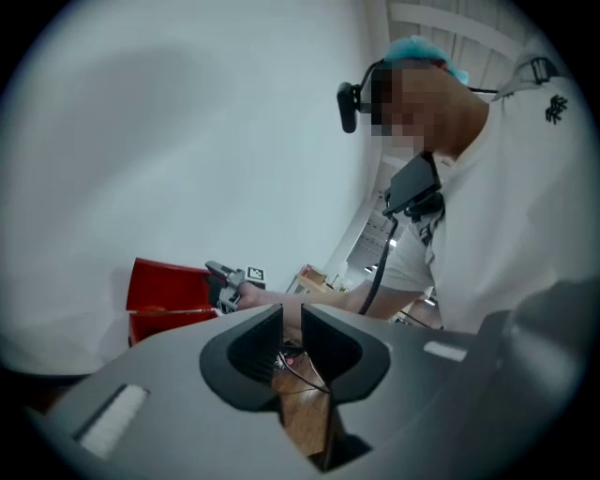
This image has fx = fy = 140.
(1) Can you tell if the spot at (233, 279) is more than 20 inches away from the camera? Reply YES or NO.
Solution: NO
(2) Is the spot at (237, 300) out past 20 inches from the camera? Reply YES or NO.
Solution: NO
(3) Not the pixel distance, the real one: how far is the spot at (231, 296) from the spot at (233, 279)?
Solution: about 1.9 inches
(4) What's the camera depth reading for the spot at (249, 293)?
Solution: about 14.0 inches
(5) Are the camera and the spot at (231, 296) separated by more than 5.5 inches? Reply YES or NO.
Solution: YES
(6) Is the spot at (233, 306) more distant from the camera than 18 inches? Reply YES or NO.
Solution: NO
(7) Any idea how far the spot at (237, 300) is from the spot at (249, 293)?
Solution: about 1.5 inches
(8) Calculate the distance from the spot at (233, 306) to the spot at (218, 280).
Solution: about 4.3 inches
